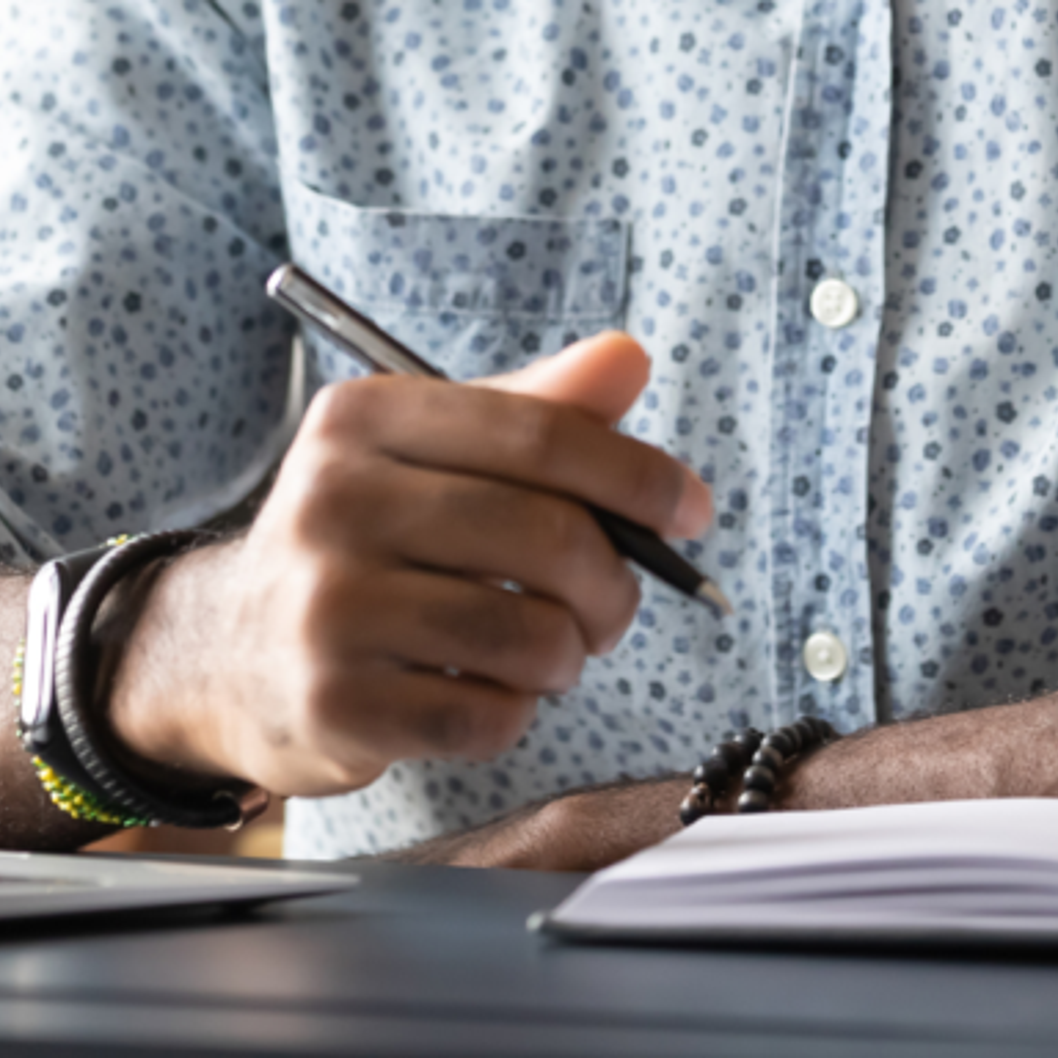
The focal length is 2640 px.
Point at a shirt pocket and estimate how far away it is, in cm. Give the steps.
Position in the image: (458, 279)
Edge pixels: (296, 260), (624, 296)
Size in pixels = √((624 − 296)² + (296 − 260)²) = 330 px
Actual size ≈ 9.9 cm
Depth = focal length × actual size ÷ size in pixels = 2640 × 9.9 ÷ 330 = 79.2 cm
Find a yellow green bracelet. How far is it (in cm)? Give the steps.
Position in the image: (56, 783)
Edge pixels: (12, 659), (106, 825)
Size in pixels = √((106 − 12)² + (825 − 659)²) = 191 px
Actual size ≈ 4.3 cm
Depth = focal length × actual size ÷ size in pixels = 2640 × 4.3 ÷ 191 = 59.4 cm
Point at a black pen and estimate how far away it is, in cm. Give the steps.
Position in the image: (400, 359)
Edge pixels: (274, 276), (731, 613)
Size in pixels = √((731 − 274)² + (613 − 276)²) = 568 px
Actual size ≈ 11.2 cm
Depth = focal length × actual size ÷ size in pixels = 2640 × 11.2 ÷ 568 = 52.1 cm
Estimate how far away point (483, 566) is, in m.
0.470
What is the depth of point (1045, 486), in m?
0.698
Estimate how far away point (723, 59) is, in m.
0.742
